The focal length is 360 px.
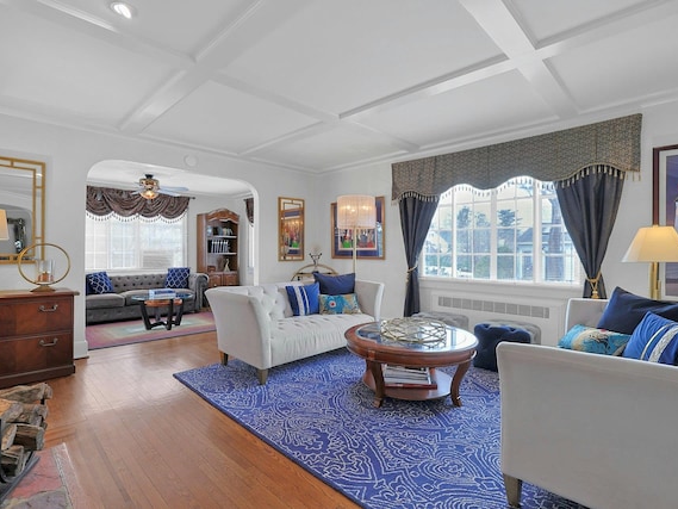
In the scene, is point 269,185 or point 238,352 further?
point 269,185

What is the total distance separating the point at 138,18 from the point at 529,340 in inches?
157

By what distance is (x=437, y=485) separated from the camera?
1.88m

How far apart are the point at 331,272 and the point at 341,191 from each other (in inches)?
55.0

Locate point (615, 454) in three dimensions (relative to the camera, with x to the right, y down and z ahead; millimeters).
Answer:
(1046, 760, 1427)

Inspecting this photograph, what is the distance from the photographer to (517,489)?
1.72 m

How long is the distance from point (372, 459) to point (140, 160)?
4196 millimetres

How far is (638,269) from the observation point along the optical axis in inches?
141

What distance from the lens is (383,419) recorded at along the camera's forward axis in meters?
2.58

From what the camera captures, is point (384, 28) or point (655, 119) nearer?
point (384, 28)

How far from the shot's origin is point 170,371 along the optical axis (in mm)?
3560

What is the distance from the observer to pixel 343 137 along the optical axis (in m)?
4.55

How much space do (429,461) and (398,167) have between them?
160 inches

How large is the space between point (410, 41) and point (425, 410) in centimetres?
259

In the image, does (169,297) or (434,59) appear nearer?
(434,59)

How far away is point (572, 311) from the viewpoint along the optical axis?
308 centimetres

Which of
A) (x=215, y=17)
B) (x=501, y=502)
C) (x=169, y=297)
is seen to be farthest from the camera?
(x=169, y=297)

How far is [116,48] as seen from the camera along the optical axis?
2.41m

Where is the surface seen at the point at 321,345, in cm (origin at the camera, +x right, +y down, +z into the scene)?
(-18, 90, 360)

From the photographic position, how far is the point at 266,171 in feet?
18.9

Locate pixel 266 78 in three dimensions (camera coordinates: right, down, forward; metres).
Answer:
(-0.59, -1.42, 2.90)

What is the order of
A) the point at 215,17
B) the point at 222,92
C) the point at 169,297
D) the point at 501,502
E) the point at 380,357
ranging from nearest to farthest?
1. the point at 501,502
2. the point at 215,17
3. the point at 380,357
4. the point at 222,92
5. the point at 169,297

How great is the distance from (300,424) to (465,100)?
3119 millimetres
